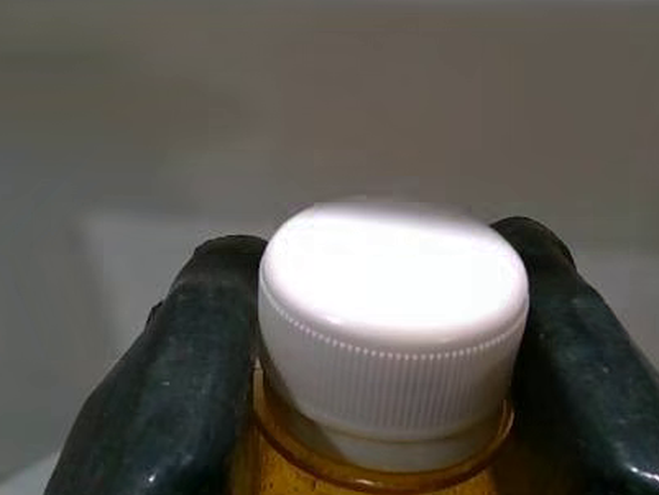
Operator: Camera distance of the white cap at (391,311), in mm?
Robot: It's 63 millimeters away.
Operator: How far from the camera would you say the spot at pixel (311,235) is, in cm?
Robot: 7 centimeters or so.
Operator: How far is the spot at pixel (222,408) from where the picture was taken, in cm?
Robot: Maybe 6 centimeters.
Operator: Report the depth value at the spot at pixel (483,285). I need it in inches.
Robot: The camera is 3 inches from the spot at pixel (483,285).
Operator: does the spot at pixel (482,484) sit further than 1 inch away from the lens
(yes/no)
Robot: yes
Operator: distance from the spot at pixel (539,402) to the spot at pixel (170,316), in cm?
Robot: My estimate is 4 centimeters.
